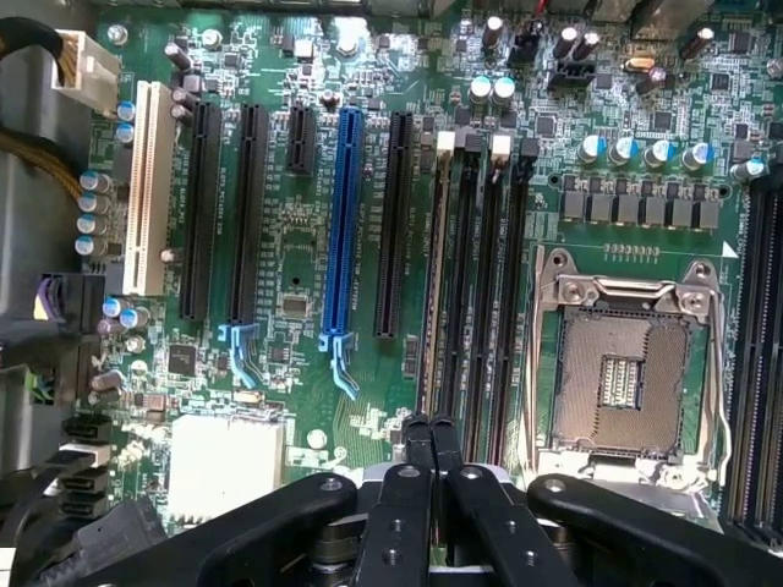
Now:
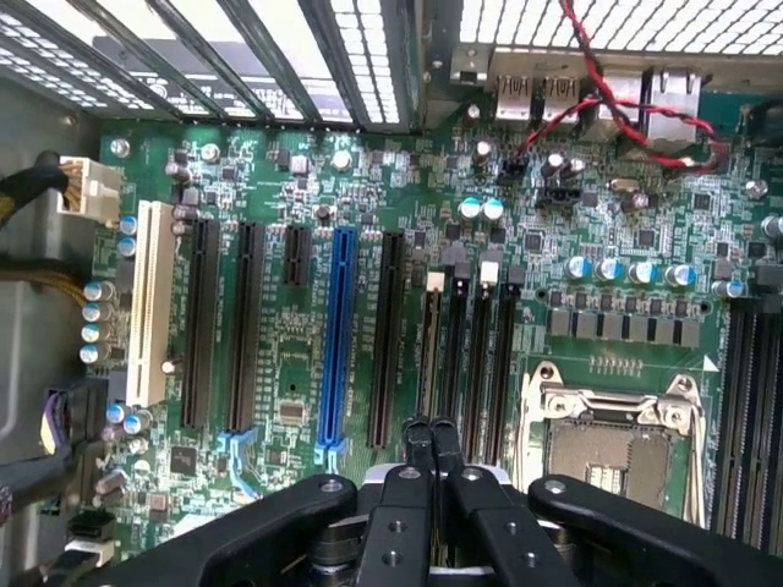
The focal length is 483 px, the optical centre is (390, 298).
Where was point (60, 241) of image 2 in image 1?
[55, 128]
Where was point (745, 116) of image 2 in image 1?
out of view
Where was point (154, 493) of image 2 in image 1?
[152, 394]
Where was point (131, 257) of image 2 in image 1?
[129, 144]
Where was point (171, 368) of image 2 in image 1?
[170, 257]
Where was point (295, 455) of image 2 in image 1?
[298, 352]
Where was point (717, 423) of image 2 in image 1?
[736, 311]
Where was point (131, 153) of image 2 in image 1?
[129, 40]
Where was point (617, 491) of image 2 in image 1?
[633, 383]
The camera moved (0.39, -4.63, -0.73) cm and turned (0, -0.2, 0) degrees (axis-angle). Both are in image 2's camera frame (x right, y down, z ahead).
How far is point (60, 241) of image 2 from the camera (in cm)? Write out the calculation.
In image 1: (55, 128)
Lens distortion: small
Without the rotation = (55, 128) rotated by (0, 0.2, 0) degrees = (57, 128)
Parallax in y = 128 − 241 = -113 px
Pixels from centre = 128 − 298 = -170 px
Depth = (focal length × move down − pixels from centre × move ahead) / parallax = (483 × (-4.63) − (-170) × (-0.73)) / (-113) = (-2236.29 − 124.1) / (-113) = -2360.39 / (-113) = 20.9 cm
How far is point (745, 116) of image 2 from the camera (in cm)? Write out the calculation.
In image 1: out of view, so can't triangulate
Depth by eye ≈ 19.1 cm
